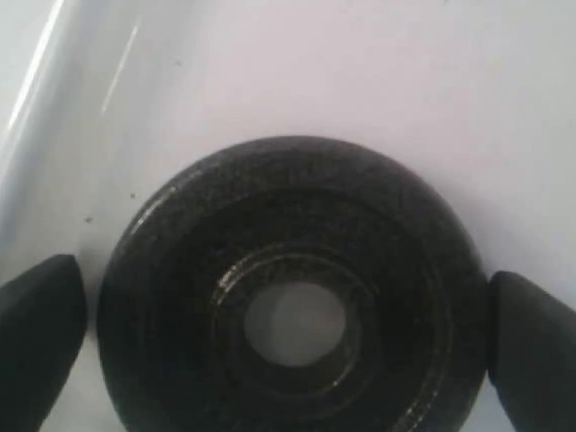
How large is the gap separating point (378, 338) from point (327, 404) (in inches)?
0.67

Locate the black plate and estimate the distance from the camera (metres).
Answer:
(292, 318), 0.111 metres

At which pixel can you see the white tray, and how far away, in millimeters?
[372, 75], 106 millimeters

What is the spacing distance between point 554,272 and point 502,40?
0.053 m

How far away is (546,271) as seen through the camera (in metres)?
0.113

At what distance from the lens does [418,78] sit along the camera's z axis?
0.106 meters

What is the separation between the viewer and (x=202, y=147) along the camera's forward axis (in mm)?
106

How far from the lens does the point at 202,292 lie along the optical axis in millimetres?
103

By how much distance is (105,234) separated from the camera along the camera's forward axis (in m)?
0.108

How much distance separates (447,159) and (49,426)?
105mm

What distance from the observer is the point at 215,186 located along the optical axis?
0.319 ft

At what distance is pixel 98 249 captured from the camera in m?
0.108

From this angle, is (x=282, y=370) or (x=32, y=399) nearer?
(x=32, y=399)

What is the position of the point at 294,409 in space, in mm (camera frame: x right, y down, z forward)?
(1, 39, 104)

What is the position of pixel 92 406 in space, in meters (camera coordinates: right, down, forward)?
(-0.043, 0.042, 0.113)

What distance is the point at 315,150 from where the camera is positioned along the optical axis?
9.7 centimetres

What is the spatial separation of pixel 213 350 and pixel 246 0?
7.3cm
